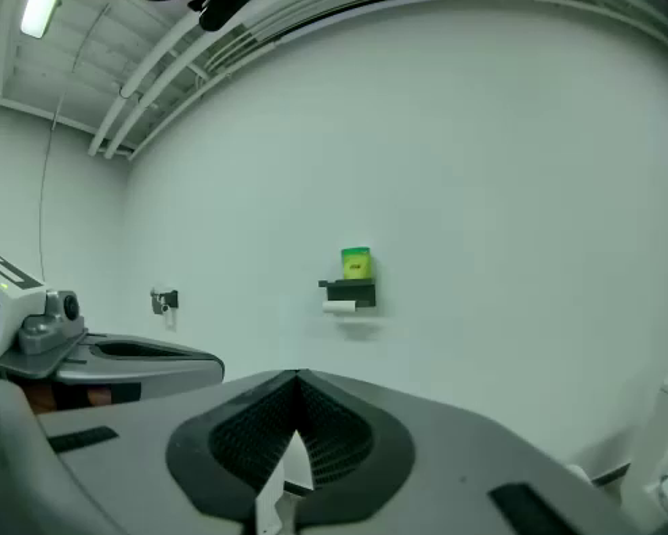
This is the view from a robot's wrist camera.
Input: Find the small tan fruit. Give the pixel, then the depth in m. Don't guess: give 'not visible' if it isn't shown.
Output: not visible
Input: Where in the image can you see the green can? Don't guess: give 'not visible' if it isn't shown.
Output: x=355, y=264
